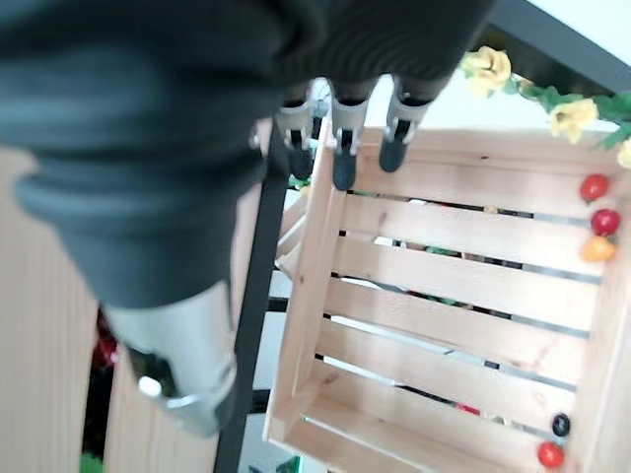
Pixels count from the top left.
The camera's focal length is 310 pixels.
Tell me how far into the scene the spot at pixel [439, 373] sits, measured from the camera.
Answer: 44.1 centimetres
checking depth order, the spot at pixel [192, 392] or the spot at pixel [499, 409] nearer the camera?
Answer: the spot at pixel [192, 392]
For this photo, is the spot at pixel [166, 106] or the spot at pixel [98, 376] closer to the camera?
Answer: the spot at pixel [166, 106]
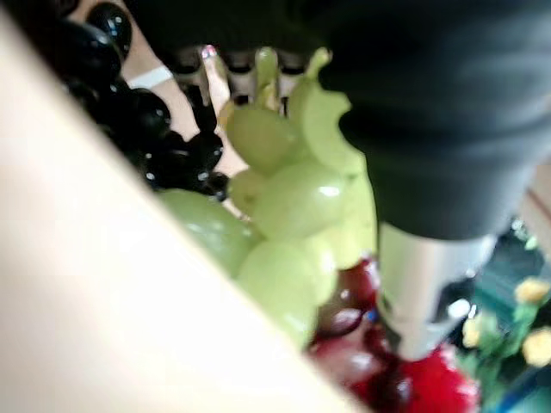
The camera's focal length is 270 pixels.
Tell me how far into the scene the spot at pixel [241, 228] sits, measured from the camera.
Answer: 8.8 centimetres
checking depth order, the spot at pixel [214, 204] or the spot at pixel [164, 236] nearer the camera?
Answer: the spot at pixel [164, 236]
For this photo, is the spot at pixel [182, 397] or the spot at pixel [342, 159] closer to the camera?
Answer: the spot at pixel [182, 397]
